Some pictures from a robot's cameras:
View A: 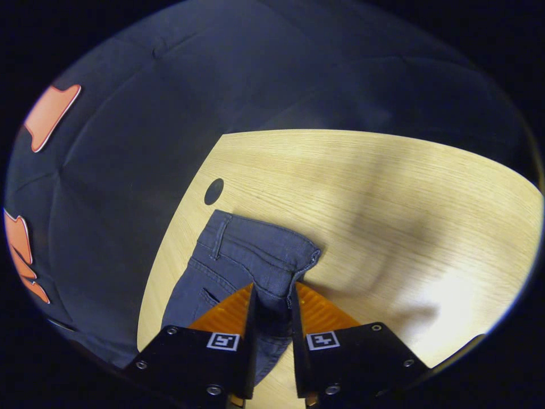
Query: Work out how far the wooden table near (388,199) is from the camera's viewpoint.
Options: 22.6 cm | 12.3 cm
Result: 12.3 cm
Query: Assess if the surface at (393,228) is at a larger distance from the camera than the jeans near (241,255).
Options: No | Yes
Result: No
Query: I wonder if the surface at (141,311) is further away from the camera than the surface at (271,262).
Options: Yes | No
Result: Yes
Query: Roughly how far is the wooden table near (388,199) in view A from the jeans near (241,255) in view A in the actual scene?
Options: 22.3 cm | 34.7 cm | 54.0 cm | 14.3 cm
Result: 14.3 cm
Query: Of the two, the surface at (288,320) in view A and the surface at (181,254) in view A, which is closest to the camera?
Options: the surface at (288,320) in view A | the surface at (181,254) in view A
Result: the surface at (288,320) in view A
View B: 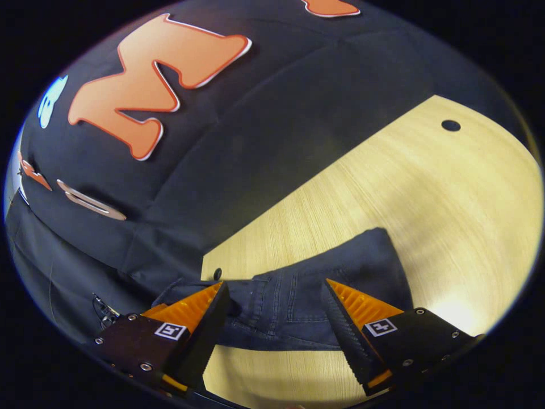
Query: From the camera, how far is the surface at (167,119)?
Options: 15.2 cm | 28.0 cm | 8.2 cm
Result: 28.0 cm
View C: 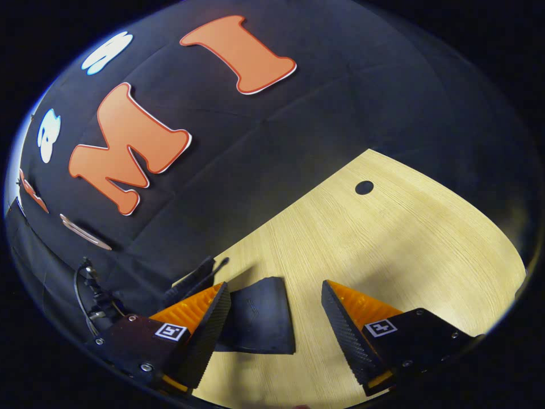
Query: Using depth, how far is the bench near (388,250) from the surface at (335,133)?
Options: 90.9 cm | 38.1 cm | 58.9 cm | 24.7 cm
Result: 38.1 cm
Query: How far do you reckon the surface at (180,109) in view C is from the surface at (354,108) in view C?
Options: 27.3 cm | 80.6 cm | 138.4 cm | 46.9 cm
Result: 46.9 cm
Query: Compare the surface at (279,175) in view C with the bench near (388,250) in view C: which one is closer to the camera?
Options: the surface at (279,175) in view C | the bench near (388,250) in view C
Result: the bench near (388,250) in view C
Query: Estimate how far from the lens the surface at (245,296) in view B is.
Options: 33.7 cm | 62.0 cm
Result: 33.7 cm
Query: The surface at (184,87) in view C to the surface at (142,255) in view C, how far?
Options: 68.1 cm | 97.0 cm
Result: 68.1 cm
